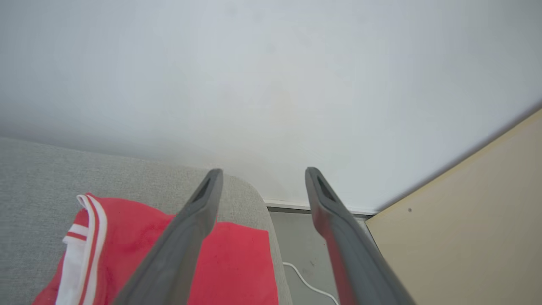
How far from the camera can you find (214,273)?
0.21 m

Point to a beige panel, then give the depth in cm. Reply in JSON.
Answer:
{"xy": [465, 237], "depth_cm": 58.4}

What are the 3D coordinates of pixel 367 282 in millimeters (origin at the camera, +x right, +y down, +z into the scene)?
(28, 33, 59)

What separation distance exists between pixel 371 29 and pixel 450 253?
68.2 centimetres

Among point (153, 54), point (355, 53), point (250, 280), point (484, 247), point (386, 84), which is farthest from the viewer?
point (484, 247)

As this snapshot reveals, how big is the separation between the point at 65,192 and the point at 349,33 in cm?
43.1

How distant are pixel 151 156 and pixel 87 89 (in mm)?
155

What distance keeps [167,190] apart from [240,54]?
0.744 ft

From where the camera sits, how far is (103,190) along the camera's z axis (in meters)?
0.23

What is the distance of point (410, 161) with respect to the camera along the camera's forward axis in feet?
1.98

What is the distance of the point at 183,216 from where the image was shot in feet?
0.26

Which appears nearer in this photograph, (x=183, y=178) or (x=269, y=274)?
(x=269, y=274)

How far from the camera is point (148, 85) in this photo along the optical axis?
32.2 cm

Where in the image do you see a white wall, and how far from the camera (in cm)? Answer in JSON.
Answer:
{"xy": [271, 84], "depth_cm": 35.9}

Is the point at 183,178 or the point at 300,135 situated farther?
the point at 300,135

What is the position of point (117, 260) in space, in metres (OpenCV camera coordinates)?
(-0.142, 0.086, 0.185)

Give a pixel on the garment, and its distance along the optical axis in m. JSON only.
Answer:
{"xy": [236, 258], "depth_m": 0.231}

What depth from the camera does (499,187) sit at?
537 millimetres

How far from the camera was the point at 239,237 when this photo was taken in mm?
252

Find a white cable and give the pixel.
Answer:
(304,281)

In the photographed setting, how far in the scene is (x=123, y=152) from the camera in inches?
15.66
